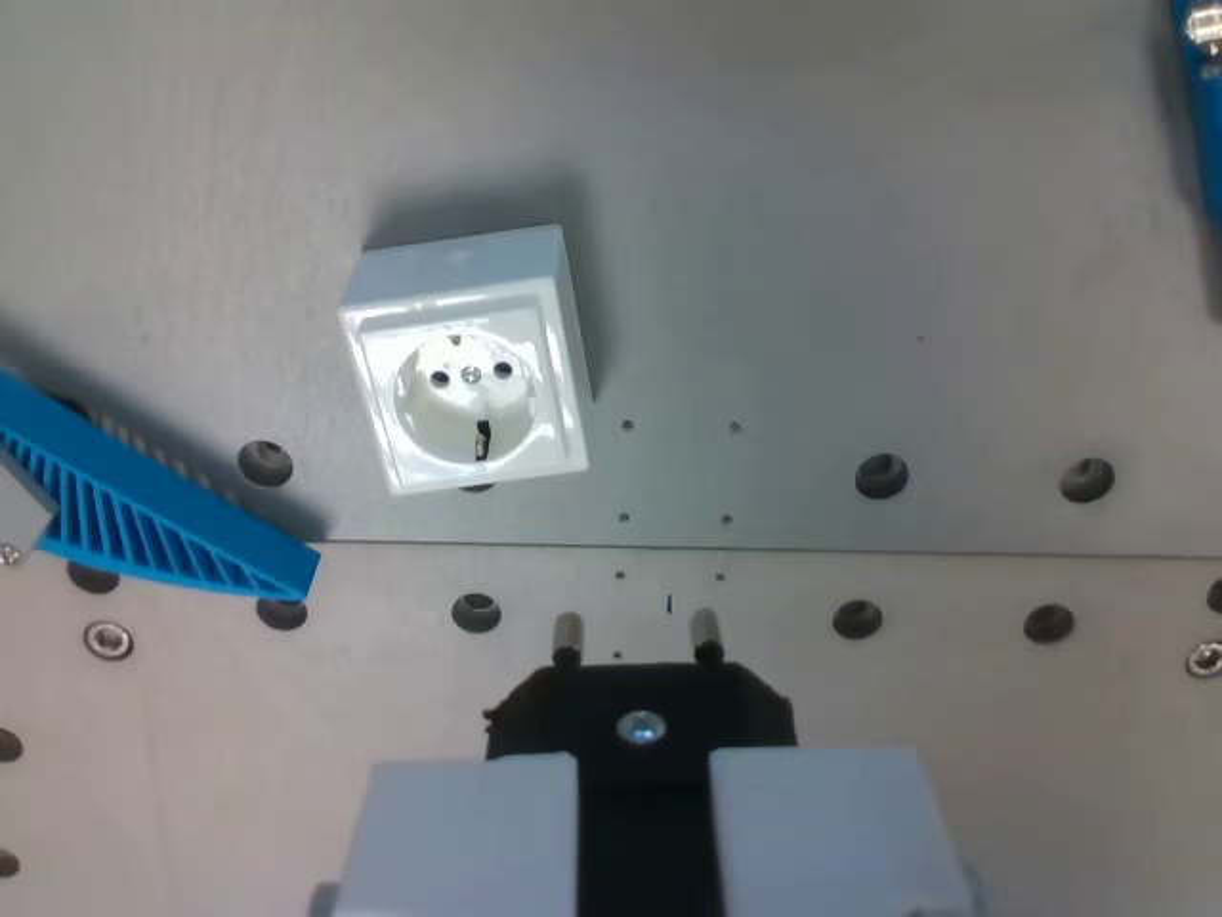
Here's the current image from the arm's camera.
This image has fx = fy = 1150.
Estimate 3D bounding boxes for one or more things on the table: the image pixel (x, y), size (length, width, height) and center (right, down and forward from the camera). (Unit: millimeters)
1. white power socket: [470, 362], [63, 62, 52], [-39, -32, 349] mm

